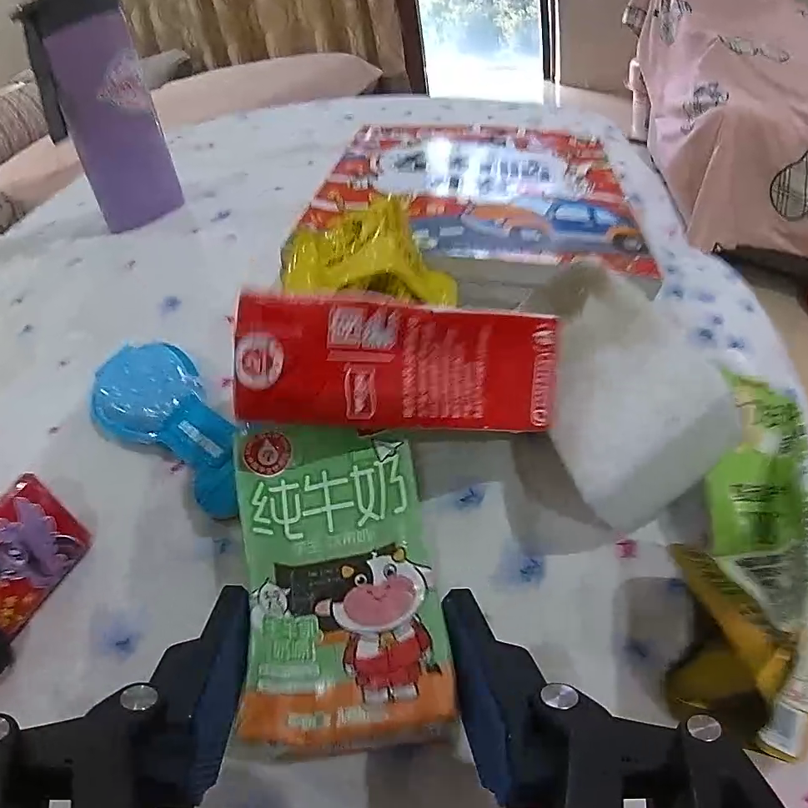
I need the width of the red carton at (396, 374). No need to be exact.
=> Approx. 0.03 m
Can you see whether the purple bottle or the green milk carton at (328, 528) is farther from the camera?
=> The purple bottle
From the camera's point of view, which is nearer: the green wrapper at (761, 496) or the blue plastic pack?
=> The green wrapper
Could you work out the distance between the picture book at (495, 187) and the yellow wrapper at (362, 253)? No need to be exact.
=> Approx. 0.11 m
